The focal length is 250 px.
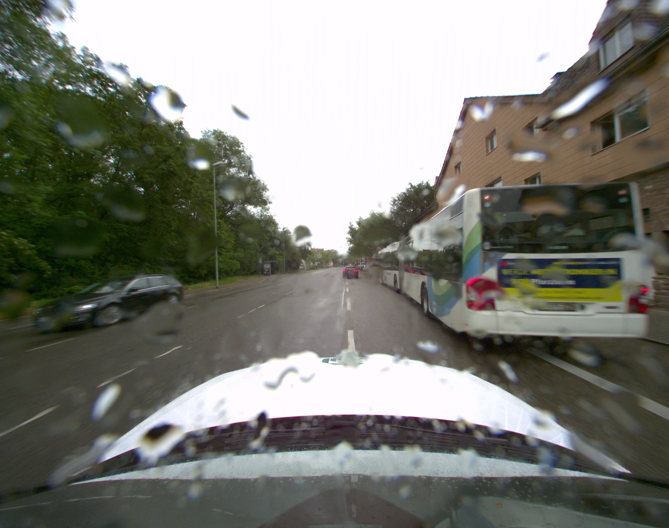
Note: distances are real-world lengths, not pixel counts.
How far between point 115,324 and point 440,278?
325 inches

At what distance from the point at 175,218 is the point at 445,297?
1931cm

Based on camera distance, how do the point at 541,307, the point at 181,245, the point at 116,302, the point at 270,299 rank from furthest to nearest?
the point at 181,245, the point at 270,299, the point at 116,302, the point at 541,307

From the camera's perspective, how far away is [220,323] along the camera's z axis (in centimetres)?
632

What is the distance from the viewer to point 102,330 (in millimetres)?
6099

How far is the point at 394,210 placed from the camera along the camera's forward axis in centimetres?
3035

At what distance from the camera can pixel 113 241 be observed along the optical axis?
15151 mm

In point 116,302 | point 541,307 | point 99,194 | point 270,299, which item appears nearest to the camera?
point 541,307

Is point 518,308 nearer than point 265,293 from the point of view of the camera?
Yes

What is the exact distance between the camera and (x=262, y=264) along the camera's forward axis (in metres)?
53.5

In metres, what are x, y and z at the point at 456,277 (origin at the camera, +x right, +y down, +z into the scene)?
(2.11, 0.26, 4.49)

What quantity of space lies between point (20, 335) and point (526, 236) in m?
11.1

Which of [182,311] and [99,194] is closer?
[182,311]

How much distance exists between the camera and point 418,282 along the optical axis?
26.0ft

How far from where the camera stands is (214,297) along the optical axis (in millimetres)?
12645

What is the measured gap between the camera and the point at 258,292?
14666mm

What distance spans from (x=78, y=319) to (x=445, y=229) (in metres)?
10.3

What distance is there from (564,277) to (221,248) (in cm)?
2896

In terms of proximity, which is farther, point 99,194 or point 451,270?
point 99,194

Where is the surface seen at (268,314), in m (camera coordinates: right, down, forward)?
(-2.10, 1.53, 7.43)

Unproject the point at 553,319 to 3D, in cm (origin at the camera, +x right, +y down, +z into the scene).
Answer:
(322, 84, 376)

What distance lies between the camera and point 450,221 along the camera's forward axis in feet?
13.5

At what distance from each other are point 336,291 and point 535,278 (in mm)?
10814
